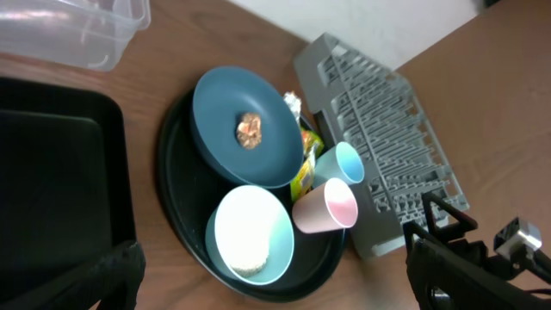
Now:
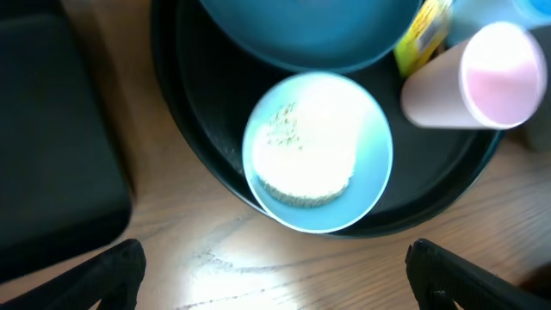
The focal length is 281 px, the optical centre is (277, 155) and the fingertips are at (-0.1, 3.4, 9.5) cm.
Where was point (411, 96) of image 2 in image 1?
[297, 213]
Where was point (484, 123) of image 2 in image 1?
[338, 224]
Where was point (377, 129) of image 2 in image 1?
[284, 224]
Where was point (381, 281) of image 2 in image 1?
out of view
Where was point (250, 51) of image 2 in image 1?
[225, 167]
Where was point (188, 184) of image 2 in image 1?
[156, 251]
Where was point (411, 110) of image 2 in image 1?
[298, 221]
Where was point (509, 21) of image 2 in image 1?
[340, 179]
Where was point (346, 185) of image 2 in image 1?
[265, 263]
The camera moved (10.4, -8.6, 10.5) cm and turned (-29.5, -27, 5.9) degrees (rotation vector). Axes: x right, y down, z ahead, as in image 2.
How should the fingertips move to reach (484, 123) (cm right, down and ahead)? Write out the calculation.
Match in image 1: (338, 224)
Lens distortion: small
Without the rotation = (338, 224) rotated by (29.5, 27, -5.9) degrees = (513, 54)
Parallax in y = 54 - 123 = -69 px
Pixels from centre = 54 - 155 = -101 px
Depth = (focal length * move down - pixels from centre * move ahead) / parallax = (281 * (-8.6) - (-101) * 10.5) / (-69) = (-2416.6 - (-1060.5)) / (-69) = -1356.1 / (-69) = 19.7 cm
Right of the camera: about 14.7 cm
Down from the camera: about -2.3 cm
From the fingertips = (right, down, depth) - fingertips = (14.7, -2.3, 19.7) - (-0.1, 3.4, 9.5) = (14.8, -5.7, 10.2) cm
Between the fingers? no
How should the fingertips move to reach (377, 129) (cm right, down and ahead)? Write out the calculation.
Match in image 1: (284, 224)
Lens distortion: small
Without the rotation = (284, 224) rotated by (29.5, 27, -5.9) degrees = (433, 63)
Parallax in y = 63 - 129 = -66 px
Pixels from centre = 63 - 155 = -92 px
Depth = (focal length * move down - pixels from centre * move ahead) / parallax = (281 * (-8.6) - (-92) * 10.5) / (-66) = (-2416.6 - (-966)) / (-66) = -1450.6 / (-66) = 22.0 cm
Right of the camera = (x - centre x) * depth / focal length = (377 - 277) * 22.0 / 281 = 7.8 cm
Down from the camera = (y - centre y) * depth / focal length = (129 - 155) * 22.0 / 281 = -2.0 cm
From the fingertips = (right, down, depth) - fingertips = (7.8, -2.0, 22.0) - (-0.1, 3.4, 9.5) = (7.9, -5.4, 12.5) cm
Between the fingers? no
